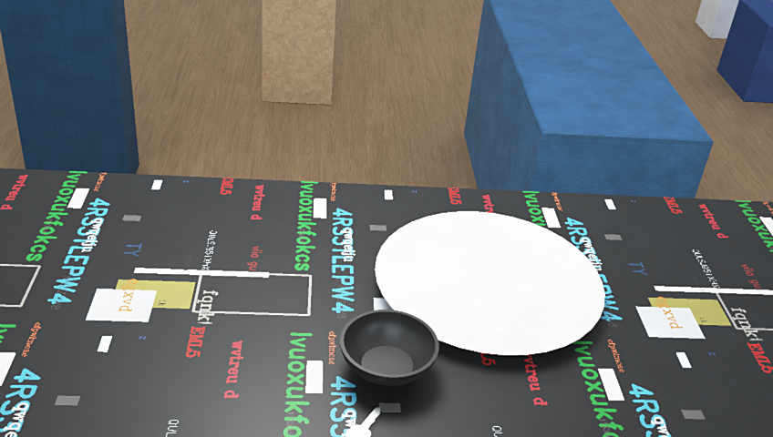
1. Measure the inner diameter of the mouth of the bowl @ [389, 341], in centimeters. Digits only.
8
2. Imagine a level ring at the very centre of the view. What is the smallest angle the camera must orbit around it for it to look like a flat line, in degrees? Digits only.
34
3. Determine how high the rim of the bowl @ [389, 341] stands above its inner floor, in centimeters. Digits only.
3
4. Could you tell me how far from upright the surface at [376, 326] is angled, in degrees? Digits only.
32
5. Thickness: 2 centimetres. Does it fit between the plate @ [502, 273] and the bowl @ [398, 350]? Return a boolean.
false
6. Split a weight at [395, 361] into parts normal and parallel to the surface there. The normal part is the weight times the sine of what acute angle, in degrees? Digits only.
90
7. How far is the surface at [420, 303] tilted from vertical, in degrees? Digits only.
75
